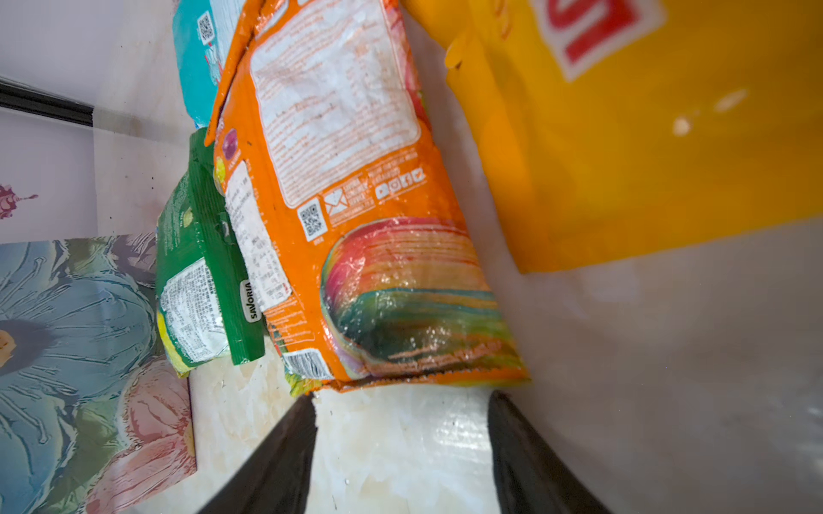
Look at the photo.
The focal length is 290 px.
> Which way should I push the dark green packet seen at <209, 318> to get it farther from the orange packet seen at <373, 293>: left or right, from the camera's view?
left
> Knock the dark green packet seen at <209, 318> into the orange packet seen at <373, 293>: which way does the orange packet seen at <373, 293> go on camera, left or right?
right
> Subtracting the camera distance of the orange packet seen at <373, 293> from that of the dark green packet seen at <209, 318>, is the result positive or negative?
positive
